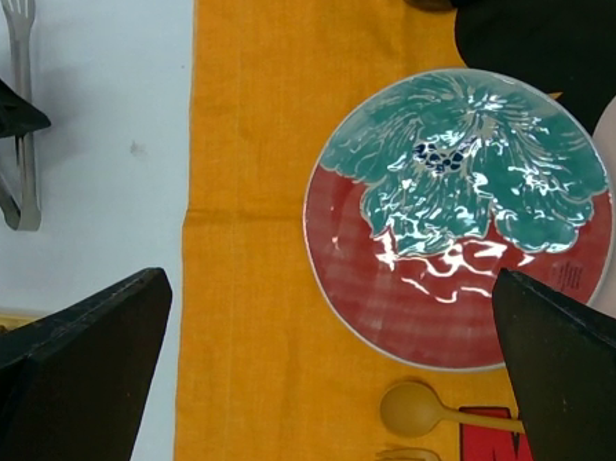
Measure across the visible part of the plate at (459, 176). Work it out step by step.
Physical size ~ 21.6 cm
Edges: (331, 305), (580, 127)
Size in pixels = sqrt((580 - 331)**2 + (305 - 127)**2) = 306 px
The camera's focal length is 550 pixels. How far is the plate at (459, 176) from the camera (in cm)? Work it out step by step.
Depth = focal length * physical size / size in pixels = 550 * 21.6 / 306 = 38.8 cm
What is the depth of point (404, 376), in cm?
40.2
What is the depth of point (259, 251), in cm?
45.2
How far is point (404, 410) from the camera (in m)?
0.397
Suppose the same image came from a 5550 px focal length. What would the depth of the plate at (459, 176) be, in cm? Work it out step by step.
Depth = focal length * physical size / size in pixels = 5550 * 21.6 / 306 = 391.8 cm
